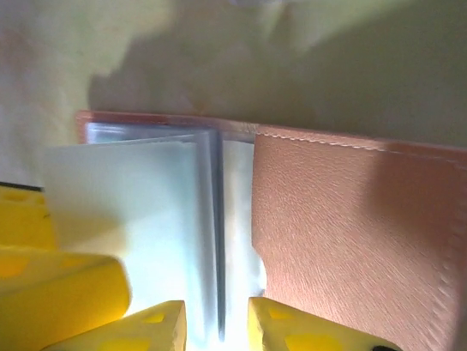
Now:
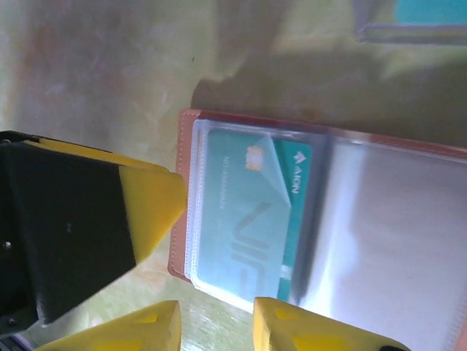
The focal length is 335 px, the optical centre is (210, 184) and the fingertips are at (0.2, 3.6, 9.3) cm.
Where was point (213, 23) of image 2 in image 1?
[91, 7]
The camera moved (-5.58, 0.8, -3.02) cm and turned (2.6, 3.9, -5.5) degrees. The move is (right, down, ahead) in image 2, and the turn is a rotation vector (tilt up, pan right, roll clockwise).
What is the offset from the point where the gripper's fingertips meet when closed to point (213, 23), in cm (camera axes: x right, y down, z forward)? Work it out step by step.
In image 1: (91, 7)
Lens distortion: small
Without the rotation = (91, 7) rotated by (-2.6, -3.9, 5.5) degrees = (85, 10)
Disparity in x = 85 − 213 = -128 px
Pixels from centre = 85 − 210 = -125 px
Depth = (focal length × move right − pixels from centre × move ahead) ÷ disparity = (335 × (-5.58) − (-125) × (-3.02)) ÷ (-128) = (-1869.3 − 377.5) ÷ (-128) = -2246.8 ÷ (-128) = 17.6 cm
Right of the camera = (x − centre x) × depth ÷ focal length = (213 − 210) × 17.6 ÷ 335 = 0.2 cm
Down from the camera = (y − centre y) × depth ÷ focal length = (23 − 184) × 17.6 ÷ 335 = -8.5 cm
From the fingertips = (right, down, depth) − fingertips = (0.2, -8.5, 17.6) − (0.2, 3.6, 9.3) = (0.0, -12.1, 8.3) cm
Between the fingers? no
